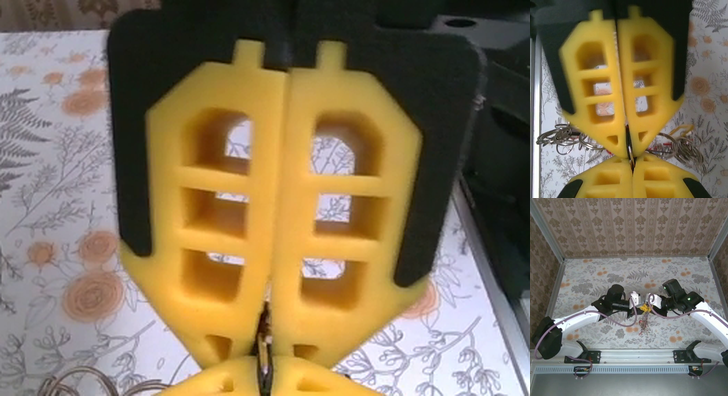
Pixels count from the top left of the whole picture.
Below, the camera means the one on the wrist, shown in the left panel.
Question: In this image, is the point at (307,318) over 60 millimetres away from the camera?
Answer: yes

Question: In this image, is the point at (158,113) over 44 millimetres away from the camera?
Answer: yes

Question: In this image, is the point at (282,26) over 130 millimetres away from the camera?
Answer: no

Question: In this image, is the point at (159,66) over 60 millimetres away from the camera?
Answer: yes

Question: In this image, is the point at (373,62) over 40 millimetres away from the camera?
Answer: yes

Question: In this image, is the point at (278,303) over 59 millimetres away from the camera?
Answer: yes

